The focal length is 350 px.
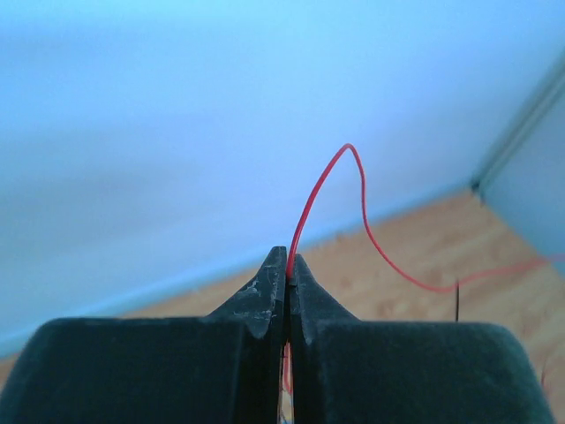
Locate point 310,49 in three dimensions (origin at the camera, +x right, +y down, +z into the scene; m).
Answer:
(0.023, -0.166, 0.346)

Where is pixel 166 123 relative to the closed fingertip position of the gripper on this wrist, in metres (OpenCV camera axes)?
(-0.116, -0.107, 0.181)

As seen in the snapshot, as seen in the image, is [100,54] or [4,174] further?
[4,174]

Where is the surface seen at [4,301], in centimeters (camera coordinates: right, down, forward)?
(-33.0, 10.1, 39.7)

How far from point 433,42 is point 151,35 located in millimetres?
330

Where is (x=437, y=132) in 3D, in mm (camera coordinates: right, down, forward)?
(251, -139, 576)

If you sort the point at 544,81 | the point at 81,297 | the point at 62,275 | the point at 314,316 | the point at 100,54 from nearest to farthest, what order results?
the point at 314,316 < the point at 100,54 < the point at 62,275 < the point at 81,297 < the point at 544,81

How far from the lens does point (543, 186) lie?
0.704 meters

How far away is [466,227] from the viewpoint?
69.0 centimetres

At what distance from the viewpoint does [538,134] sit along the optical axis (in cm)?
68.4

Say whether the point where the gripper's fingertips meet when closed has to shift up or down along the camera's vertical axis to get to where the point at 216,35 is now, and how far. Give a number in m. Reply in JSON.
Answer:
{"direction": "up", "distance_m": 0.172}

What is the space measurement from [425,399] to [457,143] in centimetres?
70.0

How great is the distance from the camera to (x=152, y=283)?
0.504 metres

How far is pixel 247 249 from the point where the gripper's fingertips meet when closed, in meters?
0.418

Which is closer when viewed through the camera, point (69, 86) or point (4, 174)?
point (69, 86)

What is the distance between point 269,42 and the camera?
320 mm

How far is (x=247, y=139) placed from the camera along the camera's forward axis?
39.3 cm

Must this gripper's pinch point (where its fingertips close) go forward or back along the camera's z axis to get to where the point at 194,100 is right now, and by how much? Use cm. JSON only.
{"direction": "forward", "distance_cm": 17.8}

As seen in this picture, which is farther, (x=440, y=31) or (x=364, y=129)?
(x=364, y=129)

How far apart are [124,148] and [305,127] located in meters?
0.207

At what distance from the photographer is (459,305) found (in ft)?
1.861

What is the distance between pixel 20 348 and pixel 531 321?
756mm

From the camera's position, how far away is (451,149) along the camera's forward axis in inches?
25.48

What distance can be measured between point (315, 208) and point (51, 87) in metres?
0.388

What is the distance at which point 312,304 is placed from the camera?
8.8 centimetres

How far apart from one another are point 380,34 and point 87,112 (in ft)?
0.998

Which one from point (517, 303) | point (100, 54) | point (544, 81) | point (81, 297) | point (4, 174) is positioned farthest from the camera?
point (544, 81)
